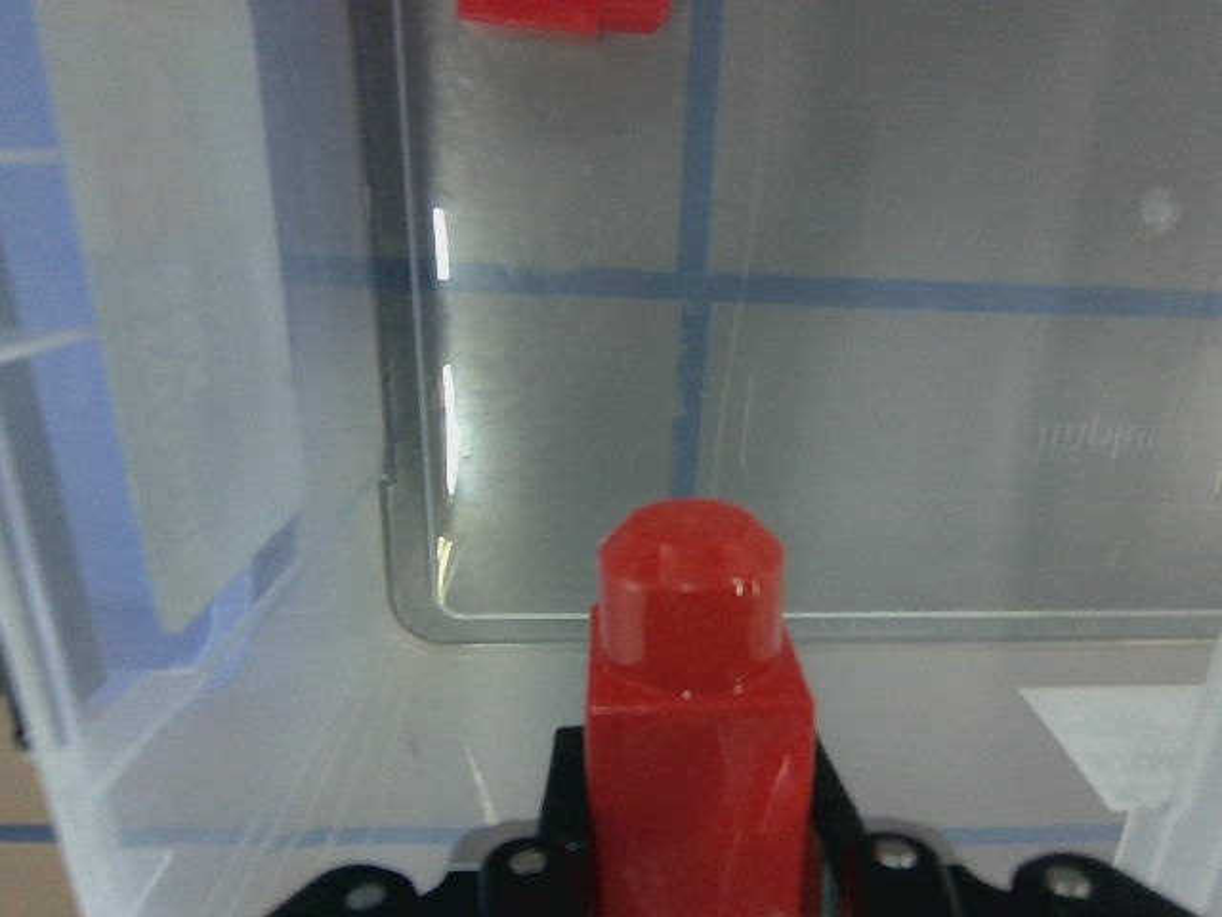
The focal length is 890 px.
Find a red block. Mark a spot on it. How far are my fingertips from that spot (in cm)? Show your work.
Where the fingertips would meet: at (684, 779), depth ~ 16.0 cm
Red block: at (701, 705), depth ~ 11.6 cm
Forward = object depth - fingertip depth = 11.6 - 16.0 = -4.4 cm
Right of the fingertips ~ -0.1 cm
Down from the fingertips ~ -2.5 cm
Total distance = sqrt(forward**2 + right**2 + down**2) = sqrt((-4.4)**2 + (-0.1)**2 + (-2.5)**2) = 5.1 cm
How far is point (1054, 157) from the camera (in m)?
0.29
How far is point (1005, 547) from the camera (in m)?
0.34
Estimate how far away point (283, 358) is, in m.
0.23
